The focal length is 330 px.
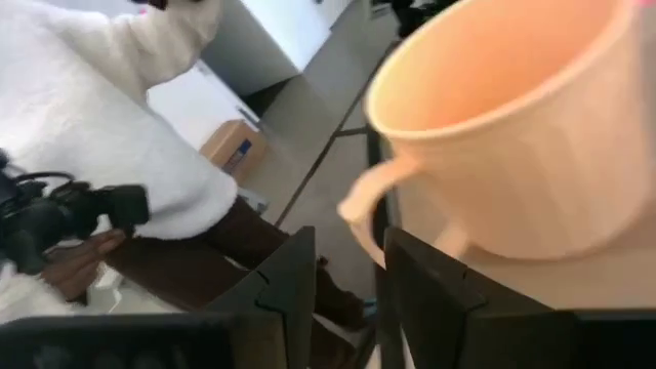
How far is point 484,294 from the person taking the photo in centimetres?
6.6

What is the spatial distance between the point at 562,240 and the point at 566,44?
0.07 metres

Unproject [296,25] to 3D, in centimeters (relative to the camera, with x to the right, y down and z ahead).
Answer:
(-34.1, -187.8, 392.3)

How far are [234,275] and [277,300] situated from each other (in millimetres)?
884

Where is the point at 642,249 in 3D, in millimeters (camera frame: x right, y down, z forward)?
(120, 25, 126)

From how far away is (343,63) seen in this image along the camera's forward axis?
3382mm

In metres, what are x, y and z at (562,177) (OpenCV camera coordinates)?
(0.074, -0.002, 0.103)

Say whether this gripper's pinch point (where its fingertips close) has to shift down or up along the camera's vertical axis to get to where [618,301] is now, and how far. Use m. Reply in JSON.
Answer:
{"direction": "down", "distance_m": 0.025}

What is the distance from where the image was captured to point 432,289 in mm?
74

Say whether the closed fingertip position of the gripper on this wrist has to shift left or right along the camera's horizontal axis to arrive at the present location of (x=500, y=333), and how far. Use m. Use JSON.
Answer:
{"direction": "right", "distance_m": 0.017}

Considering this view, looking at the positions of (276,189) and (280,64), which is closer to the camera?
(276,189)

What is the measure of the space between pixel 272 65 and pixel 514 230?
420.5cm

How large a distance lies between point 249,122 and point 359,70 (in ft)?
4.23

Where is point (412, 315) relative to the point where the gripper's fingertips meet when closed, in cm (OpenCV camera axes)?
(1.1, 1.5, -2.5)

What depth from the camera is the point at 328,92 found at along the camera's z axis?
3.15 m

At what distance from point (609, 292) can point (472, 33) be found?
117mm

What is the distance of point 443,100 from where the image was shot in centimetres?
15.7

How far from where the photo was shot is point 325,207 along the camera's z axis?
80.20 inches

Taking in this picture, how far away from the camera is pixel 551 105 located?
83 mm

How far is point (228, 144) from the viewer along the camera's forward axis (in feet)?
9.96

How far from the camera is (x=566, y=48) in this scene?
12.7cm

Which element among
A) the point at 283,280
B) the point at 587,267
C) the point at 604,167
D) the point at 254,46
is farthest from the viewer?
the point at 254,46

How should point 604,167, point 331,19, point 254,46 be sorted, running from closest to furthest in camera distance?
point 604,167 < point 254,46 < point 331,19

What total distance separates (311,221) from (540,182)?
1953 millimetres

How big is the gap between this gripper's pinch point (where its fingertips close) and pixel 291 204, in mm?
2222

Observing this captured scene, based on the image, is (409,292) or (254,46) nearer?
(409,292)

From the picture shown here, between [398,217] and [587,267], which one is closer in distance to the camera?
[587,267]
